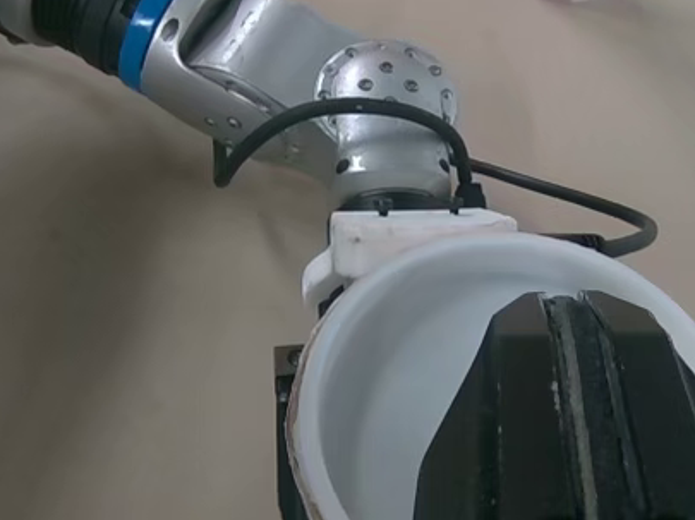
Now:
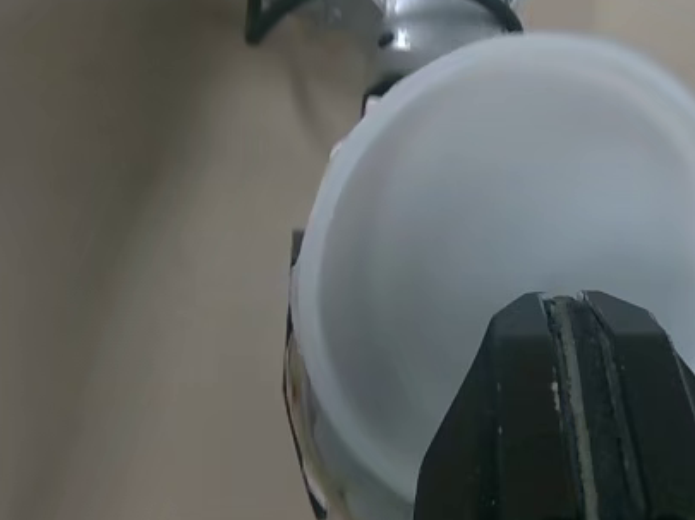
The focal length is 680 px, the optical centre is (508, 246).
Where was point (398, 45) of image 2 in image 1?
[354, 169]
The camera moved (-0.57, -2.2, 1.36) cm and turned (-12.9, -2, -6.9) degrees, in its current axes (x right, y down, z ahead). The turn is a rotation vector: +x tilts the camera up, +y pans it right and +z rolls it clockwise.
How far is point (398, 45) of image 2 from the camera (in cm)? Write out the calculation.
In image 1: (354, 169)
Lens distortion: small
Without the rotation = (354, 169) rotated by (12.9, 2, 6.9) degrees = (391, -9)
Parallax in y = -9 - 45 = -54 px
Pixels from centre = -9 - 246 = -255 px
Depth = (focal length · move down - pixels from centre · move ahead) / parallax = (680 · (-2.2) - (-255) · 1.36) / (-54) = (-1496 - (-346.8)) / (-54) = -1149.2 / (-54) = 21.3 cm
